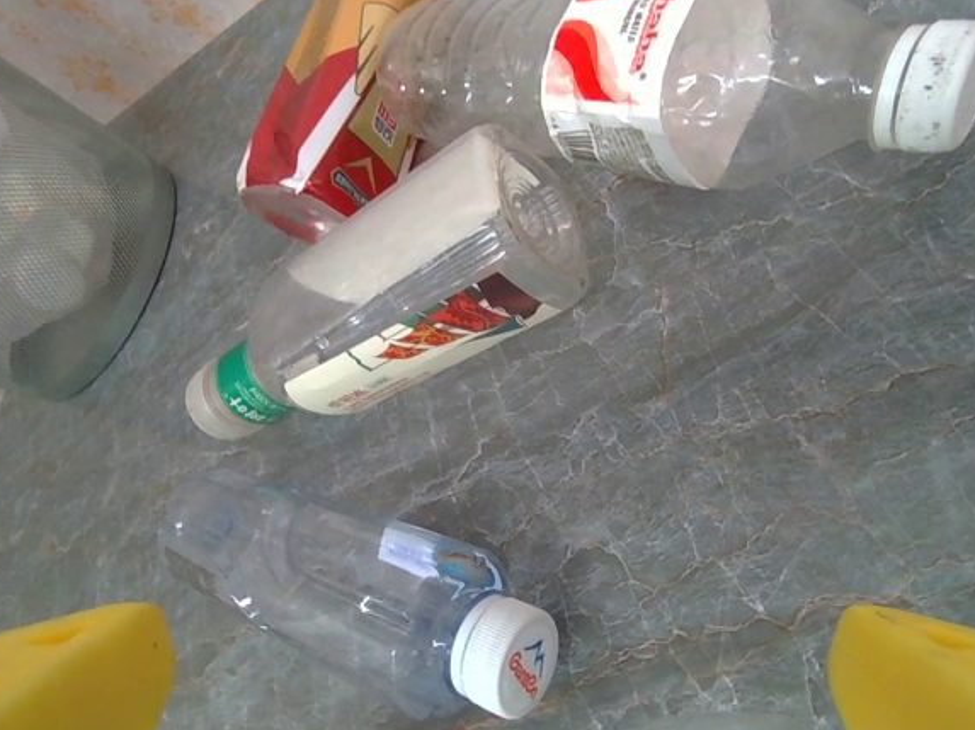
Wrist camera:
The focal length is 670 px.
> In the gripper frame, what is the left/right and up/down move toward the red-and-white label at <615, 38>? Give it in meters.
right by 0.036 m and up by 0.080 m
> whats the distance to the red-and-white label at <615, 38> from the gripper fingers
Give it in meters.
0.186 m
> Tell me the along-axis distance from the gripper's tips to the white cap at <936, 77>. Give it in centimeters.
11.2 cm
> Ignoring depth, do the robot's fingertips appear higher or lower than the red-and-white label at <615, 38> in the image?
lower
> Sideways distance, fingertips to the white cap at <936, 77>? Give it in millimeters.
right by 108 mm
